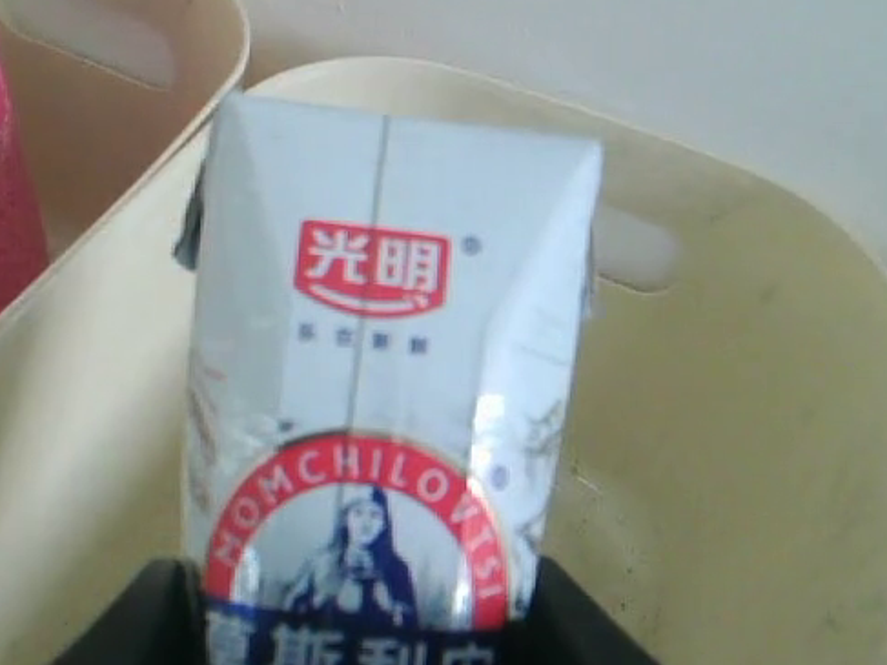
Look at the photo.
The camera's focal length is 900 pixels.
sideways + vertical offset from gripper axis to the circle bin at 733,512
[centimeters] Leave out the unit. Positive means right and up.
+11.1, -5.5
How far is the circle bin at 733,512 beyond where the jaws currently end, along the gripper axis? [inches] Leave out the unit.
5.1
